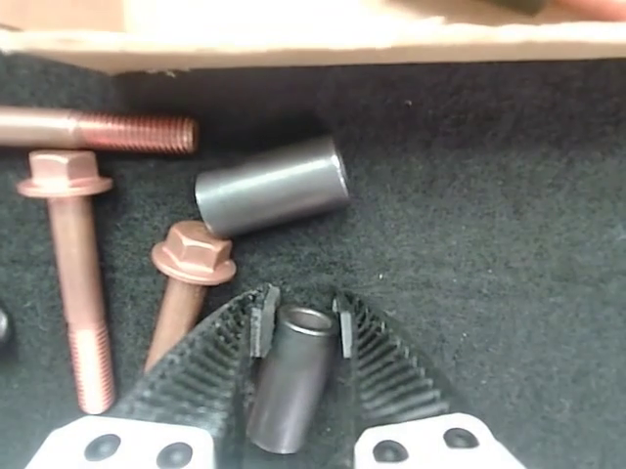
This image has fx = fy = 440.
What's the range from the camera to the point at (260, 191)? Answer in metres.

0.104 metres

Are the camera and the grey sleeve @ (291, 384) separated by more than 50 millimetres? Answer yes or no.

Yes

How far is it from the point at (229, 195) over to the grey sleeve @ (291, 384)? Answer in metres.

0.053 metres

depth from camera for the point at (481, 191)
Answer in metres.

0.109 metres

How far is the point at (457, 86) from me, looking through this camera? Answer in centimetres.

10.3 centimetres

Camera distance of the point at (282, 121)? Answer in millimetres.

110 millimetres

